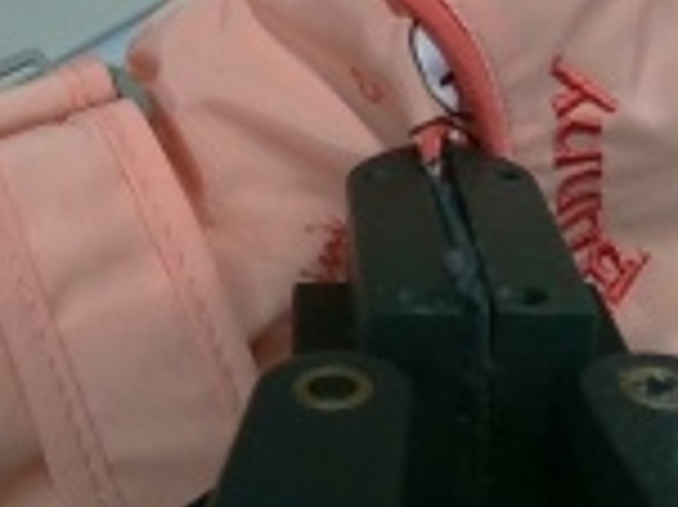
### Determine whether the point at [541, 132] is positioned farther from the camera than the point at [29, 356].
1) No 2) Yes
2

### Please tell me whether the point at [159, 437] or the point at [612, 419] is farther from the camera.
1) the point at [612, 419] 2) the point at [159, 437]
2

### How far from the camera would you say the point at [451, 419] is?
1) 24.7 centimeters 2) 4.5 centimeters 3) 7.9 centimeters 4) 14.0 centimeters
3

